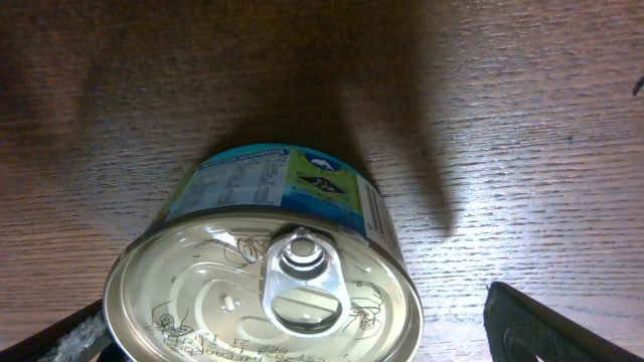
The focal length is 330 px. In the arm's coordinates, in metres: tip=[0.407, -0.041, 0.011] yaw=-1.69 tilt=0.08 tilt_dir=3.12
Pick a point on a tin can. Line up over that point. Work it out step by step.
Tin can: at (260, 277)
Spot straight below the gripper: (318, 299)
Gap right in the picture ≈ -0.013 m
Gap up in the picture ≈ 0.023 m
Picture right, in the arm's axes = (cos(yaw), sin(yaw)) = (cos(-1.69), sin(-1.69)) = (-0.119, -0.993)
Picture up, in the arm's axes = (-sin(yaw), cos(yaw)) = (0.993, -0.119)
Move = gap right × picture right + gap up × picture up = -0.013 × (-0.119, -0.993) + 0.023 × (0.993, -0.119) = (0.024, 0.010) m
Target = tip + move = (0.407, -0.041) + (0.024, 0.010) = (0.431, -0.031) m
Distance to move = √(0.024² + 0.010²) = 0.026 m
Lined up before moving (within 0.02 m)? 0.026 ≥ 0.02, so no
